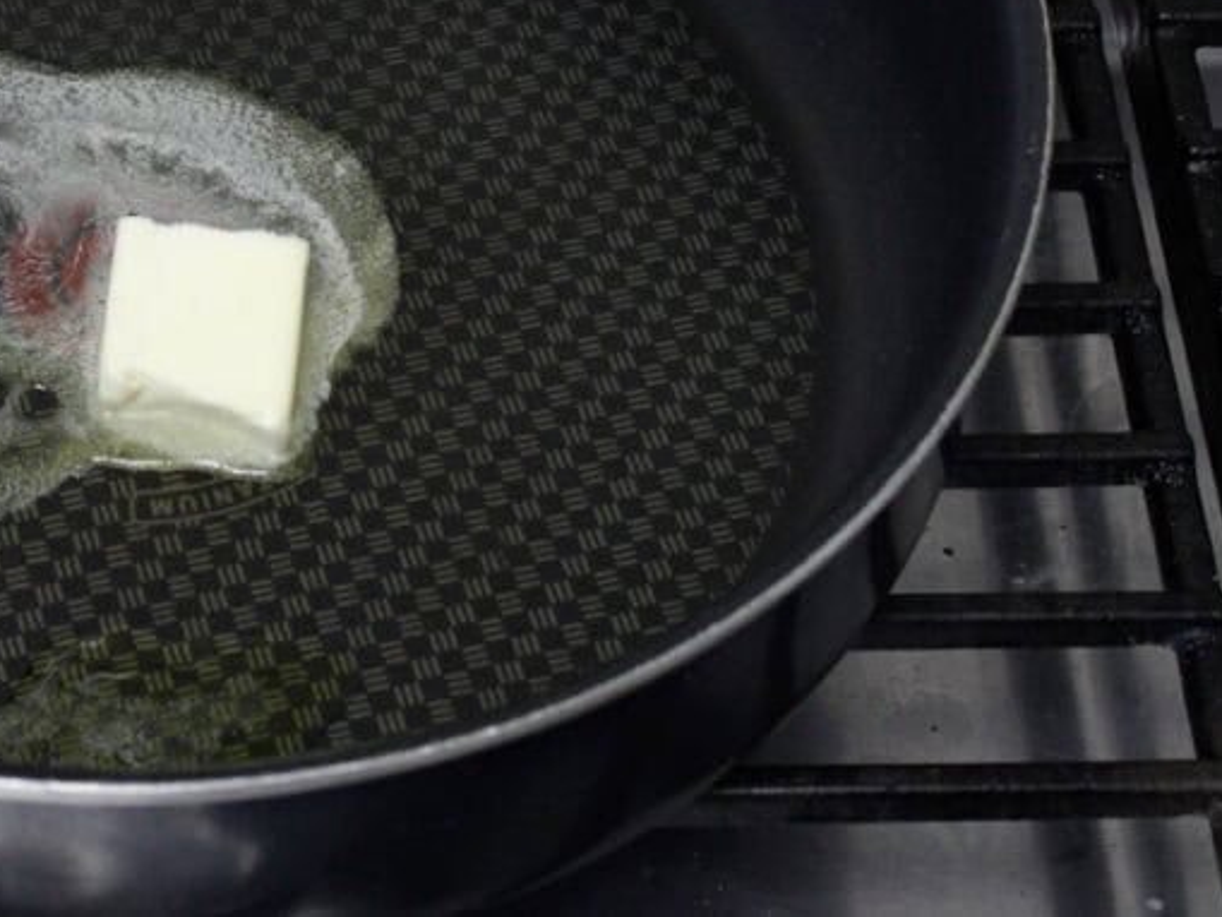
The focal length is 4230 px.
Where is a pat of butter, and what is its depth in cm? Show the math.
Location: (205, 342)
Edge pixels: (193, 224), (217, 466)
Apparent span = sqrt((217 - 193)**2 + (466 - 224)**2) = 243 px
Physical span ~ 4.3 cm
Depth = focal length * physical span / apparent span = 4230 * 4.3 / 243 = 74.9 cm
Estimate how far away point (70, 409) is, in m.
0.777
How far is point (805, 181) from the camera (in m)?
0.819
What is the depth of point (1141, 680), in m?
0.762
